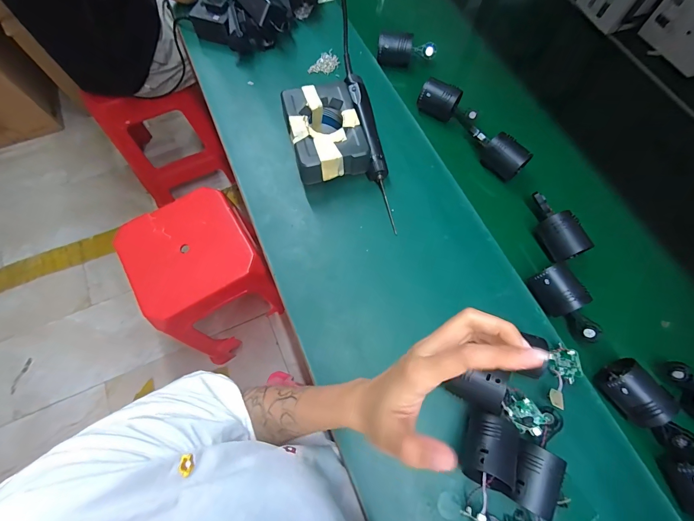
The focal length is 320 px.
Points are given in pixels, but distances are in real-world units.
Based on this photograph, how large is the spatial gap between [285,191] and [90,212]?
57.11 inches

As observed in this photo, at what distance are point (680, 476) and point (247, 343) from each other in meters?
1.09

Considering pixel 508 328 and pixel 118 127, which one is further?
pixel 118 127

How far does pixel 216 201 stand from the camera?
0.84m

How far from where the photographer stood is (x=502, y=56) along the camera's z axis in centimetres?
101.1

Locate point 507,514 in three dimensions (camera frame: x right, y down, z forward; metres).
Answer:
(0.194, 0.307, 0.382)

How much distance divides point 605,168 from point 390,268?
0.65 metres

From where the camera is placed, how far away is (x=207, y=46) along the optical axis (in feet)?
2.18

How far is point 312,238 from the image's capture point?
0.53 meters

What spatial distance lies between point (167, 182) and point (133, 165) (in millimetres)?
142

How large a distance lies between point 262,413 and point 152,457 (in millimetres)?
135

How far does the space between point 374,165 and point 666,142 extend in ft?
2.16

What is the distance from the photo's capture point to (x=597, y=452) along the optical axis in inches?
16.65

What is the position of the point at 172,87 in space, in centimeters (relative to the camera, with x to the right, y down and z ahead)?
(-53.7, -53.3, 97.2)

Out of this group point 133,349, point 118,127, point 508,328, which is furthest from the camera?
point 133,349

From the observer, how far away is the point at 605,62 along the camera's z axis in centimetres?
75.7

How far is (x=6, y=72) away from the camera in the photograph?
53.20 inches

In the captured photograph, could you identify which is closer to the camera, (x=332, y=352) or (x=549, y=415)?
(x=549, y=415)

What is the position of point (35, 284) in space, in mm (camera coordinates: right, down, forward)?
(-1229, 93, 1246)

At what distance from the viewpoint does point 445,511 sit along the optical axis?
0.38 m

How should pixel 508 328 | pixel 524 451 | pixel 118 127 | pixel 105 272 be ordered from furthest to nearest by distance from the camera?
pixel 105 272 > pixel 118 127 > pixel 524 451 > pixel 508 328

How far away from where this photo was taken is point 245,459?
0.26 m

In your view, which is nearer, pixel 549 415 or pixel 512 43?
pixel 549 415
